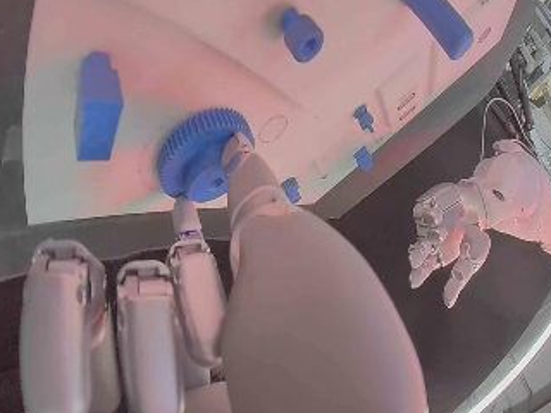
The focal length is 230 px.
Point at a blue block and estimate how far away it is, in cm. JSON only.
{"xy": [99, 104], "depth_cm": 5.3}
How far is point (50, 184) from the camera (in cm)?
9.1
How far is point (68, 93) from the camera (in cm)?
6.4
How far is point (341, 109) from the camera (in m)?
0.177
